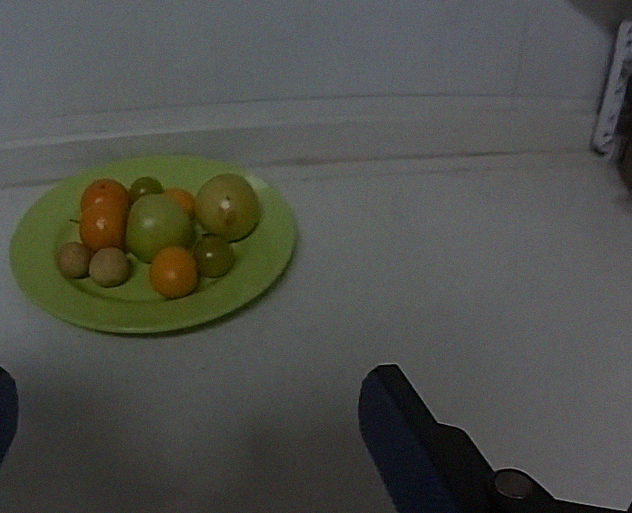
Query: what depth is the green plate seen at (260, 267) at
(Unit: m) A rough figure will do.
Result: 0.39
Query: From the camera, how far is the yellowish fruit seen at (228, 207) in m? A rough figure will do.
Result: 0.39
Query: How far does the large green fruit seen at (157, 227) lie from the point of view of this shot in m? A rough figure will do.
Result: 0.37
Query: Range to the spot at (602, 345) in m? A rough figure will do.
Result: 0.37
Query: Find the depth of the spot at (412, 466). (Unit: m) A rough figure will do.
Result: 0.10
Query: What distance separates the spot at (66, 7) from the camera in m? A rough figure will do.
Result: 0.40
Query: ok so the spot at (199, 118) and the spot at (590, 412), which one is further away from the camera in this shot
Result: spot at (199, 118)
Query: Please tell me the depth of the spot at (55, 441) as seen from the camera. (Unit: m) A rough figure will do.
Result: 0.28
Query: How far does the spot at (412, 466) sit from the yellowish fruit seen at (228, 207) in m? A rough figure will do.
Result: 0.32
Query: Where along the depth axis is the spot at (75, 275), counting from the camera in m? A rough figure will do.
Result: 0.37
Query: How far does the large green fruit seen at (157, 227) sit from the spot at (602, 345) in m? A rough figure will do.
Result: 0.34
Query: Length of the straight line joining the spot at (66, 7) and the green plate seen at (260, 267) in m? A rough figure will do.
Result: 0.28
